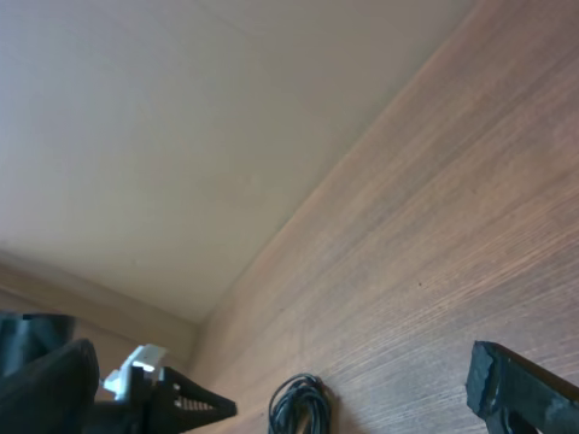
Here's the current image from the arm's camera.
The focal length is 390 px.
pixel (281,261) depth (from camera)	28.3 inches
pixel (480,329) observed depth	10.3 inches
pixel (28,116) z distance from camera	27.9 inches
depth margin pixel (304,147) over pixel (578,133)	16.5 inches
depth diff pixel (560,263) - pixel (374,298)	-6.3 inches
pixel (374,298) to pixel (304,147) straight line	14.1 inches
